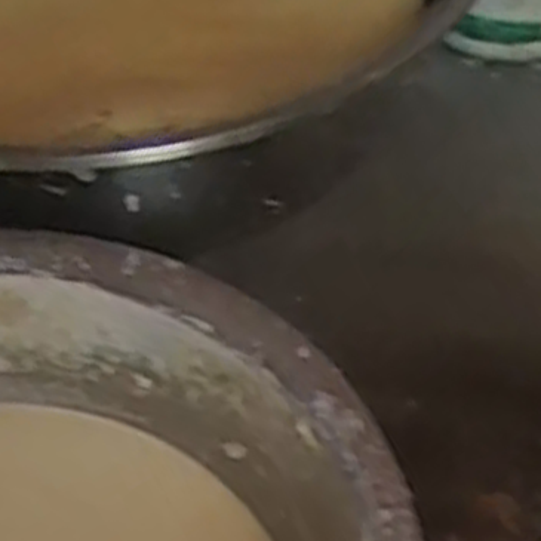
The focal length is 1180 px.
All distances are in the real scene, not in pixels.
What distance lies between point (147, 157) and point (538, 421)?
0.85 metres

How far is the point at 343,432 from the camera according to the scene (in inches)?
26.02

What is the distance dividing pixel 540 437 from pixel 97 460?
807mm

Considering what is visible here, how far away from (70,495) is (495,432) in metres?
0.80

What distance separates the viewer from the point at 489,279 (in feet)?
5.41

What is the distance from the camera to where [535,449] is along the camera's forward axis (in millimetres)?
1460

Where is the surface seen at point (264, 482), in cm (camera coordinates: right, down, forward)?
(-0.4, 13.7, 75.1)

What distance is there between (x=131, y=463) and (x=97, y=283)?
130 mm

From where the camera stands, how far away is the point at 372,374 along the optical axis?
152.7 centimetres

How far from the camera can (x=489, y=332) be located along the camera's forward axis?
5.208ft

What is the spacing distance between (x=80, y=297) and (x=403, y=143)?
1.14 metres

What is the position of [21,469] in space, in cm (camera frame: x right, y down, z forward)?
(-17.6, 14.0, 81.6)

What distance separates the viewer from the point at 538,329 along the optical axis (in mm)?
1598

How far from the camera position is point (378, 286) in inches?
62.79

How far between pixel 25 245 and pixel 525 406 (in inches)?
35.03

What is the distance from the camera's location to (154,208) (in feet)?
2.90

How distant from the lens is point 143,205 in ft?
2.86

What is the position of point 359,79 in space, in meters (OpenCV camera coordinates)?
(0.062, -0.134, 0.845)
